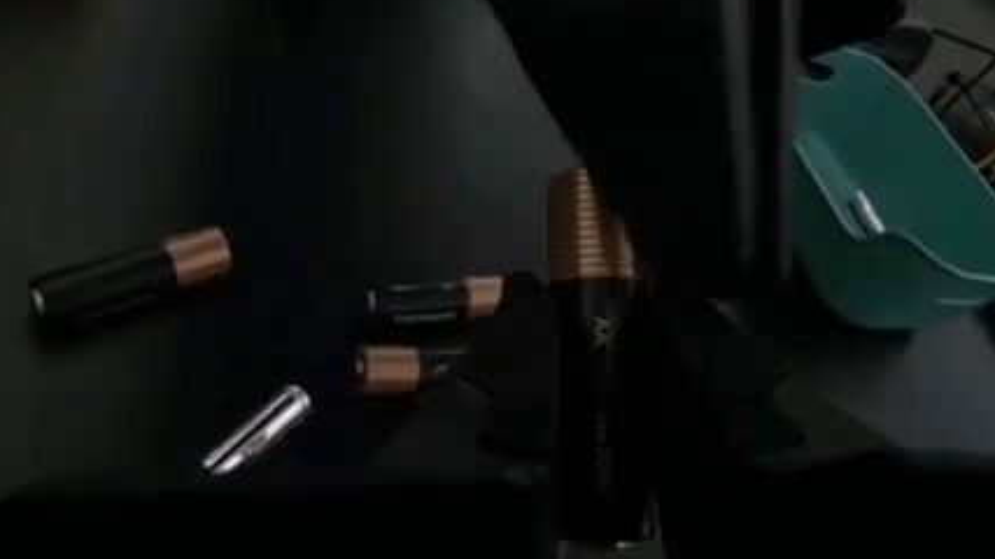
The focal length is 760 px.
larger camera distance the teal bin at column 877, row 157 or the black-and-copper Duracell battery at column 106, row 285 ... the teal bin
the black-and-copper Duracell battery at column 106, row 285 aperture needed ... 15mm
